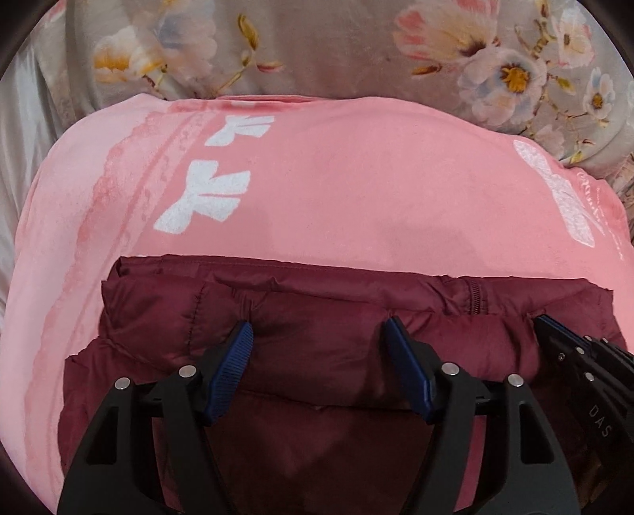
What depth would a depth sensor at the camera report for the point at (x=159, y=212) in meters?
0.234

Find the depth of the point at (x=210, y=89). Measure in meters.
0.341

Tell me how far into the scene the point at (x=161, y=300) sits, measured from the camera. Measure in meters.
0.124

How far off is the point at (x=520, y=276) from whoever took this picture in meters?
0.190

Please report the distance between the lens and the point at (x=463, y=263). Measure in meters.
0.209

